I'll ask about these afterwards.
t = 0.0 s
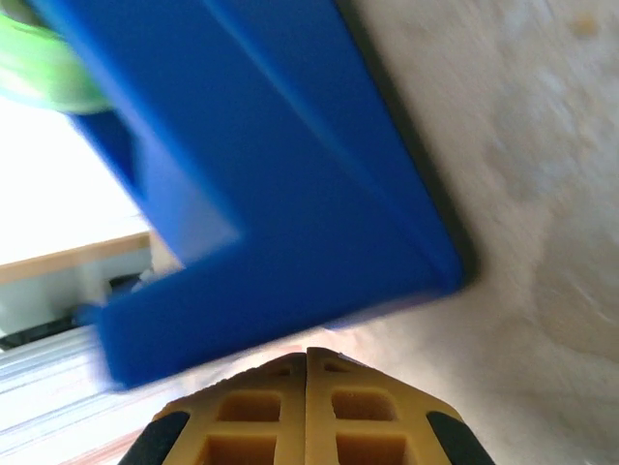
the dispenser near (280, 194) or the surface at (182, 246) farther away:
surface at (182, 246)
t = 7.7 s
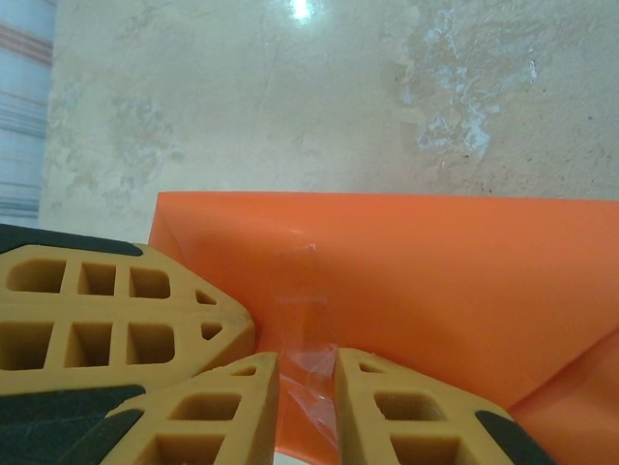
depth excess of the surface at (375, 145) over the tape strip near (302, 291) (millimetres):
156
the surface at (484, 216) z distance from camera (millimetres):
77
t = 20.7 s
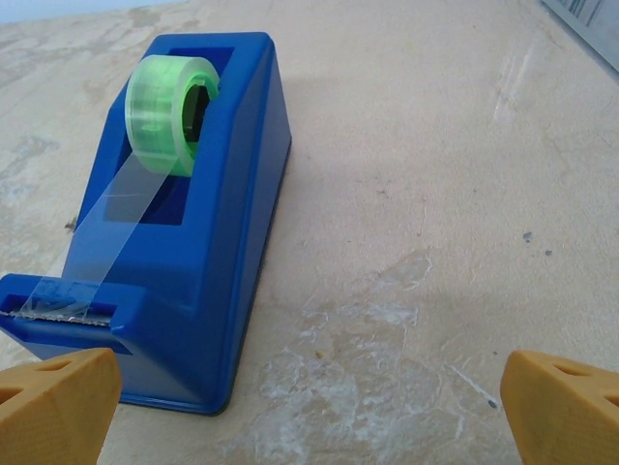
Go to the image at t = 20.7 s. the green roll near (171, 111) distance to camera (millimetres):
129
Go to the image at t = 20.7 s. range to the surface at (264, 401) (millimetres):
142
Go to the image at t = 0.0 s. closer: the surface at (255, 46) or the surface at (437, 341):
surface at (255, 46)
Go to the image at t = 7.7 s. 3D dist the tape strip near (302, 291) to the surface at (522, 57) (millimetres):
198
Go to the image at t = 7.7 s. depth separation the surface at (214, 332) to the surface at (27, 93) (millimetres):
431
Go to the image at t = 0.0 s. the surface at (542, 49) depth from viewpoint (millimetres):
56
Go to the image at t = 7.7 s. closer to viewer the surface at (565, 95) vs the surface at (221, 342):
surface at (221, 342)
